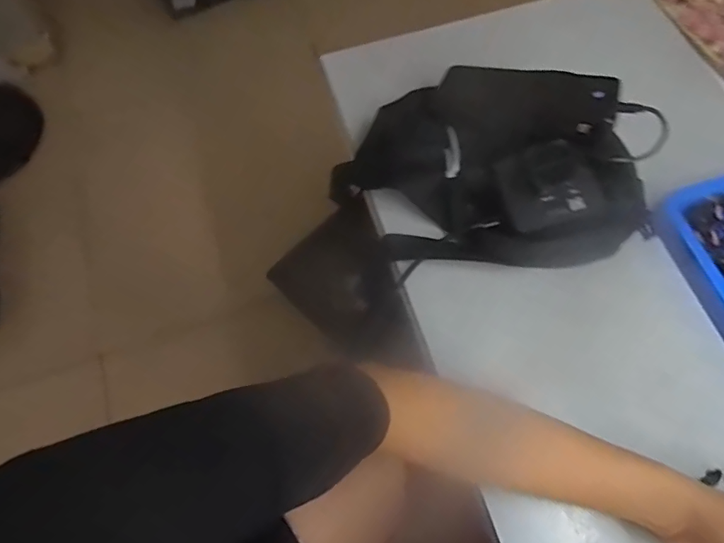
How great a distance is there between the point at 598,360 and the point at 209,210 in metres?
1.834

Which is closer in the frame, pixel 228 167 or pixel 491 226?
pixel 491 226

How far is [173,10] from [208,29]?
13.2 cm

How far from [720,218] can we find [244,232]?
1.876 m

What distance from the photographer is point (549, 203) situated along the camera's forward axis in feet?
1.373

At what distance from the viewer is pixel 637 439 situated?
1.368 ft

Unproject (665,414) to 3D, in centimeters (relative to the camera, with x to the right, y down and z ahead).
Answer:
(25.6, 12.1, 41.2)

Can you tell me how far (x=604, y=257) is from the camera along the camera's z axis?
45.0cm

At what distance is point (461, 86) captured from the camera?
1.525 ft

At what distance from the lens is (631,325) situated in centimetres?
43.4

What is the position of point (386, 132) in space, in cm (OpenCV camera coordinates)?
(2.4, -13.6, 47.9)

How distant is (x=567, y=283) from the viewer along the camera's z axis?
44.7cm

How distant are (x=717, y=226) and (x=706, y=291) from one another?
0.216 feet

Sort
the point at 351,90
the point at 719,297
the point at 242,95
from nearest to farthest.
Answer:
the point at 719,297 < the point at 351,90 < the point at 242,95

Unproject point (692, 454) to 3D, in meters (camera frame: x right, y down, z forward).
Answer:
(0.267, 0.148, 0.395)

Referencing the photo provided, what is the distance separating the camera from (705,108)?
51.6cm

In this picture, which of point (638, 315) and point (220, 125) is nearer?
point (638, 315)

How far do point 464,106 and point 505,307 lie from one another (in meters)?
0.194

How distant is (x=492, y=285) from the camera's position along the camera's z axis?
45.8 centimetres

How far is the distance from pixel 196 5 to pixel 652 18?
139.3 cm

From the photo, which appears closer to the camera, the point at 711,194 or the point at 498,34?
the point at 711,194

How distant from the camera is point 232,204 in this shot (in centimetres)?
209.2

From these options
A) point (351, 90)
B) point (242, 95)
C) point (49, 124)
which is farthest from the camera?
point (242, 95)
